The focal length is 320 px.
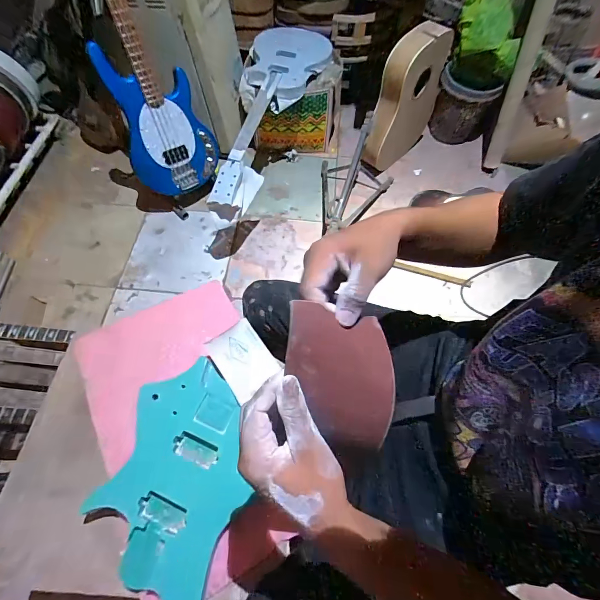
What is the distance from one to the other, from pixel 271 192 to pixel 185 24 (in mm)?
635

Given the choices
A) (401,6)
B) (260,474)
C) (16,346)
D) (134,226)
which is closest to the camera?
(260,474)

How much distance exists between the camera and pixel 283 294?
633 millimetres

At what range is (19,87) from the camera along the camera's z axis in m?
1.352

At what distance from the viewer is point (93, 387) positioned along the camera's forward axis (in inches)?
25.93

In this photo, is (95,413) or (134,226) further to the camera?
(134,226)

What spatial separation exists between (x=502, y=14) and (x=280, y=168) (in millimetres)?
1064

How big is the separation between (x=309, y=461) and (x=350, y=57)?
176.2 cm

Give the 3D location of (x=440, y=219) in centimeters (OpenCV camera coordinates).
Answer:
(15.0, -8.5, 34.4)

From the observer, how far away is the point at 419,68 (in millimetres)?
1164

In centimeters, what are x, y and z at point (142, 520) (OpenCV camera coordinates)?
(-25.3, 35.4, 51.8)

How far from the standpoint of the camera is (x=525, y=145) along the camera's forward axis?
4.644 feet

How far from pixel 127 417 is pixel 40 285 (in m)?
0.878

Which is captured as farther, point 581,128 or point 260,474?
point 581,128

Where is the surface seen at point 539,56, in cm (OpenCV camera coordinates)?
(100.1, -101.7, 134.9)

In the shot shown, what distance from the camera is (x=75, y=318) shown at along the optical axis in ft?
3.853

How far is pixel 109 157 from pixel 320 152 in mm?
1000

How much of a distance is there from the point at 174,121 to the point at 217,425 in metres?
1.077

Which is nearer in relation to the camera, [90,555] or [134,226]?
[90,555]

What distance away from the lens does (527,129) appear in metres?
1.380

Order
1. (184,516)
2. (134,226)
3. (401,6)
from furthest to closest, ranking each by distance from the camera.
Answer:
1. (401,6)
2. (134,226)
3. (184,516)

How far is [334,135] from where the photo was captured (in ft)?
5.479

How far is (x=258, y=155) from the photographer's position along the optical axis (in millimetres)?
1521
